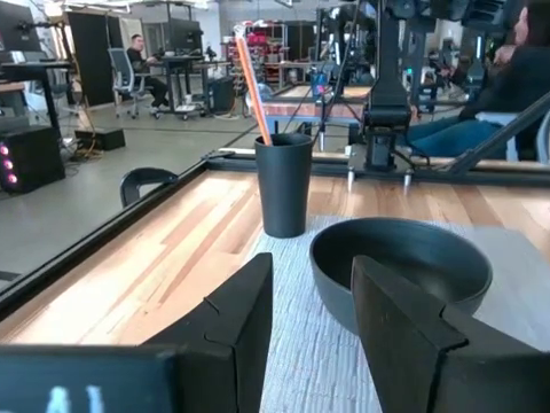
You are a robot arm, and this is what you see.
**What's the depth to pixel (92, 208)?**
roughly 3.06 metres

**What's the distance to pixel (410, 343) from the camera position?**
roughly 0.07 metres

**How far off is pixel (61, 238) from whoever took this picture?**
roughly 2.60 metres

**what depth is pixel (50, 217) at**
roughly 2.91 metres

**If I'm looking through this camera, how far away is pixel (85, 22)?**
roughly 4.14 metres

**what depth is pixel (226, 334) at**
roughly 0.06 metres

